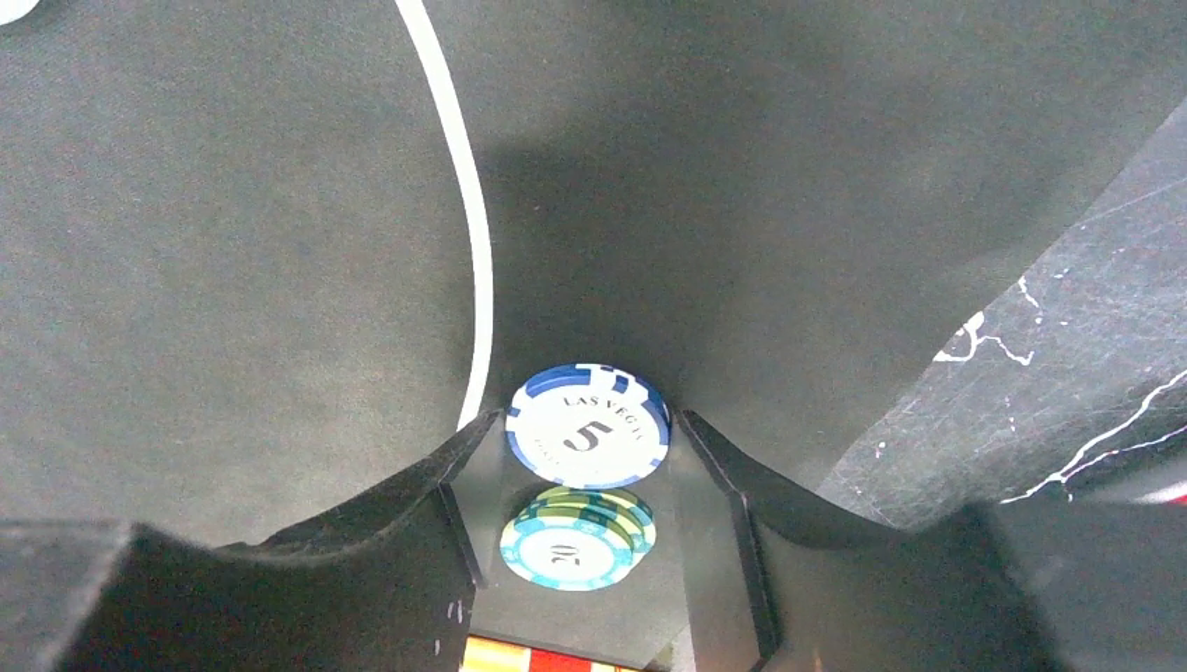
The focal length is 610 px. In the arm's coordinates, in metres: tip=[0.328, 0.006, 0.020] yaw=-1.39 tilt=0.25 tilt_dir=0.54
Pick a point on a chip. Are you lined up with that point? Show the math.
Chip: at (587, 413)
Spot straight below the gripper: (586, 419)
Gap right in the picture ~ 0.001 m
Gap up in the picture ~ 0.004 m
Picture right, in the arm's axes = (cos(yaw), sin(yaw)) = (cos(-1.39), sin(-1.39)) = (0.180, -0.984)
Picture up, in the arm's axes = (-sin(yaw), cos(yaw)) = (0.984, 0.180)
Move = gap right * picture right + gap up * picture up = 0.001 * (0.180, -0.984) + 0.004 * (0.984, 0.180) = (0.004, 0.000) m
Target = tip + move = (0.328, 0.006) + (0.004, 0.000) = (0.332, 0.006) m
Length of the move = sqrt(0.004**2 + 0.000**2) = 0.004 m
Lined up (within 0.02 m)? 0.004 < 0.02, so yes
